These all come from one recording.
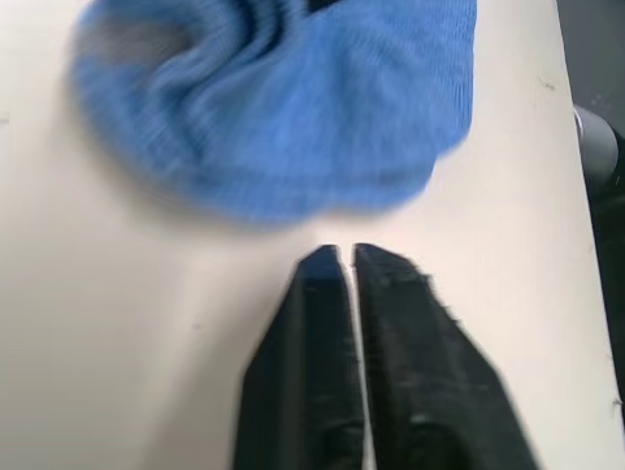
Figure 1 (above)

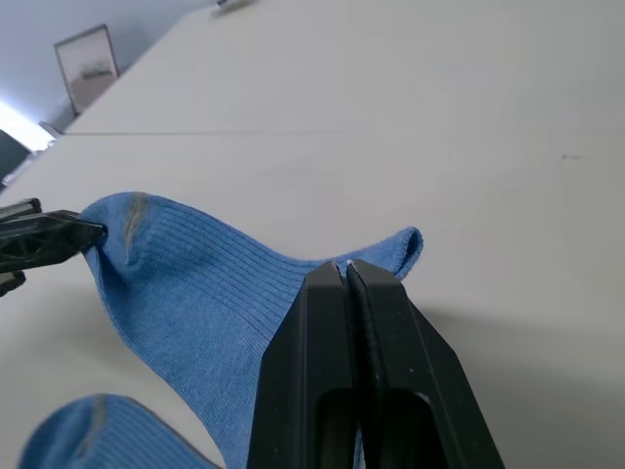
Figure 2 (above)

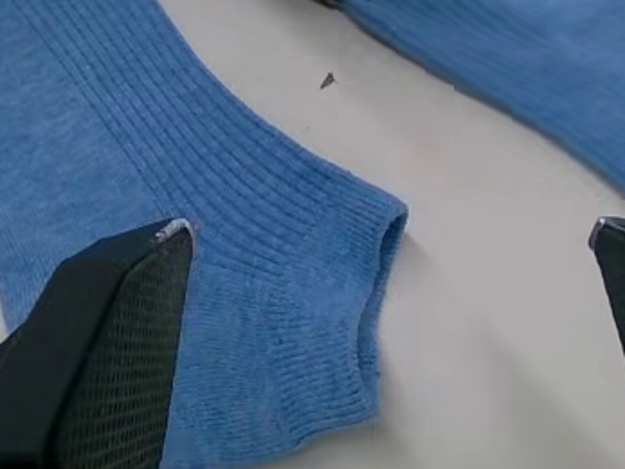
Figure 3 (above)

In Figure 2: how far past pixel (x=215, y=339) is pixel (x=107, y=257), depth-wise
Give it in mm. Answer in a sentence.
Depth-wise, pixel (x=107, y=257) exceeds pixel (x=215, y=339) by 48 mm.
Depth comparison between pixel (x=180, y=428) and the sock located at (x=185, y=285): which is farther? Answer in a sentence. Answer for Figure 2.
Looking at pixel (x=180, y=428) and the sock located at (x=185, y=285), the one further back is pixel (x=180, y=428).
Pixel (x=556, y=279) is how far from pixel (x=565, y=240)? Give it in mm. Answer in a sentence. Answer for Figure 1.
Taking depth into account, pixel (x=565, y=240) and pixel (x=556, y=279) are 16 mm apart.
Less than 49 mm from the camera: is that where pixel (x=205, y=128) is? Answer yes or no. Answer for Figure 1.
no
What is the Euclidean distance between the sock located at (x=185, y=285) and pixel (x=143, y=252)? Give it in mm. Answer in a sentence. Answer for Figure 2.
The distance from the sock located at (x=185, y=285) to pixel (x=143, y=252) is 28 mm.
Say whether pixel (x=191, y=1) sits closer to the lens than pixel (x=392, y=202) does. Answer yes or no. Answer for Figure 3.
no
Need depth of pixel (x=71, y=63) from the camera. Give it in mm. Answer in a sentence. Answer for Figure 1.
By my estimate, pixel (x=71, y=63) is 125 mm from the camera.
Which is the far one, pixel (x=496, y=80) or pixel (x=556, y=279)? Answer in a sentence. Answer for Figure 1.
Of the two, pixel (x=496, y=80) and pixel (x=556, y=279), the farther is pixel (x=496, y=80).
